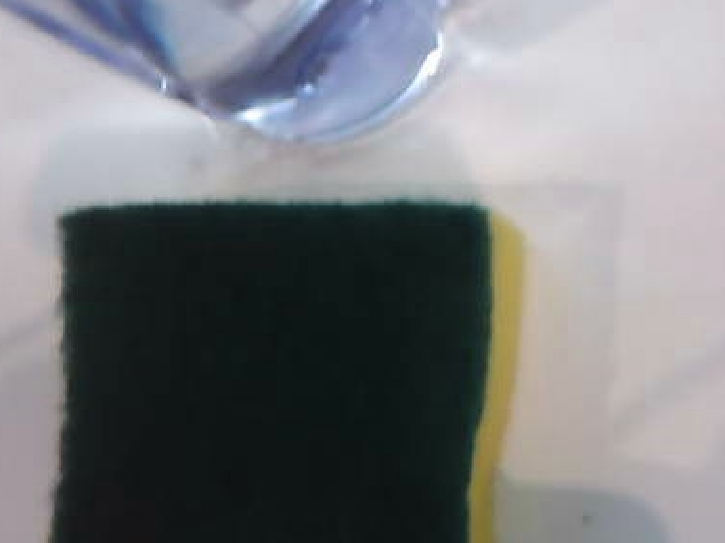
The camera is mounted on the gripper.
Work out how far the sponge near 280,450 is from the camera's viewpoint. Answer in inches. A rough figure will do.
~6in
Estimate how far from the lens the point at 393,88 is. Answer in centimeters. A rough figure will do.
~15cm
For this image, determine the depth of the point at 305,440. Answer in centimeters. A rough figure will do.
~14cm
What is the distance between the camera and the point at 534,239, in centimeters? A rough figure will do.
~15cm
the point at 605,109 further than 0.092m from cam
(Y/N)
Y
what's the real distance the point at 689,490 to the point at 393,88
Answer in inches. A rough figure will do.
~3in
